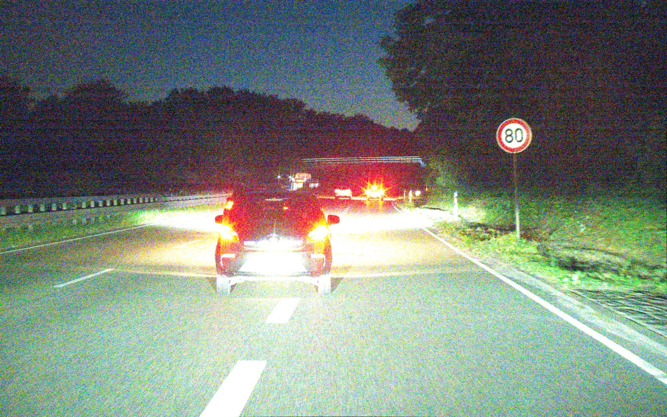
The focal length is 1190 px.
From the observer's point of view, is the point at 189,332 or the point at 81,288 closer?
the point at 189,332

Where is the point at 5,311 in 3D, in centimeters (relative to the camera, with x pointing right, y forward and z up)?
(-396, 1446, -130)

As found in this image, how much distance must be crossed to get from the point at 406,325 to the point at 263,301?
3.15 m

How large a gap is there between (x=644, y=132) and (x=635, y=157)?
0.97m

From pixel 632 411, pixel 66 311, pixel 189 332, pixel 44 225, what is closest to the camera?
pixel 632 411

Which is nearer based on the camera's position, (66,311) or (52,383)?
(52,383)

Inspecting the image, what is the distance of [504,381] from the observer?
9545 millimetres

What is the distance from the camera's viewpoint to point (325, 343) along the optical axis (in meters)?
11.8

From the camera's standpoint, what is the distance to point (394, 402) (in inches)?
342

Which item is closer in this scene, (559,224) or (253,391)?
(253,391)

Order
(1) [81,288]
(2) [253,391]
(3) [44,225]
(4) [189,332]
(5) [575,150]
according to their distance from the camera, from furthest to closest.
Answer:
(5) [575,150]
(3) [44,225]
(1) [81,288]
(4) [189,332]
(2) [253,391]

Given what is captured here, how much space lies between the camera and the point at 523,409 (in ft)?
27.2

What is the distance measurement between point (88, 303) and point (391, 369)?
258 inches

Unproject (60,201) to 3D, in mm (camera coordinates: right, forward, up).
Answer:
(-8063, 35472, 100)

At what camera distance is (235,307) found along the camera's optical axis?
50.4 ft

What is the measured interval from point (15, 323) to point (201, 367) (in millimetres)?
3887

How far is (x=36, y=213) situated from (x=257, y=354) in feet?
83.5

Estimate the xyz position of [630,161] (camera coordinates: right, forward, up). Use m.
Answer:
(7.73, 30.78, 1.11)

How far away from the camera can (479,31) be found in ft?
128

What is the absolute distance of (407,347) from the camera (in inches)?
456

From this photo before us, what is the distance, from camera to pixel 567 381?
9617 millimetres

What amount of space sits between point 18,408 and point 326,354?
3.40 meters

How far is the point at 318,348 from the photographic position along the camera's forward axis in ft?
37.5
